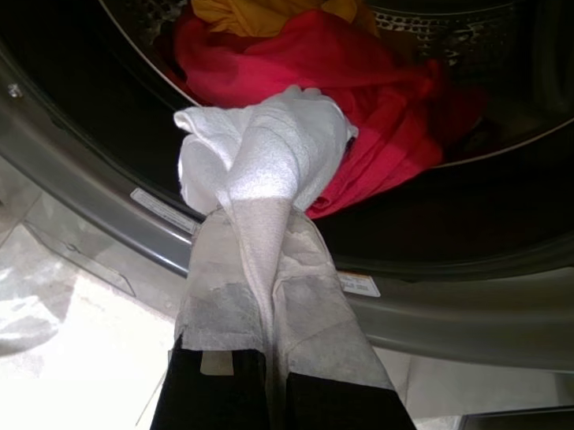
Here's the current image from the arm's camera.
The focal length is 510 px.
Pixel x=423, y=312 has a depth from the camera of 44.0 cm.
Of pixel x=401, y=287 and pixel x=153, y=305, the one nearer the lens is pixel x=401, y=287.
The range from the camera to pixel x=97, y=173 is 48.0 cm.
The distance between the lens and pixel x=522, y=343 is 38.4 cm.
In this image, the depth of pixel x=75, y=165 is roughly 47.2 cm.
